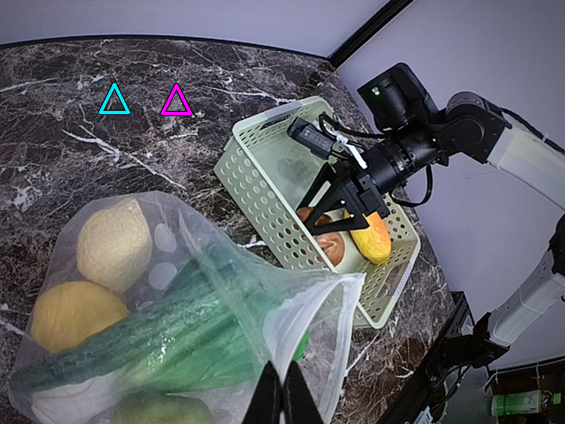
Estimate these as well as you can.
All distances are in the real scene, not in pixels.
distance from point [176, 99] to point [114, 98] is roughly ninety-one millimetres
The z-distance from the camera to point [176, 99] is three hundred ninety-seven millimetres.
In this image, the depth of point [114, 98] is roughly three hundred thirty-nine millimetres.
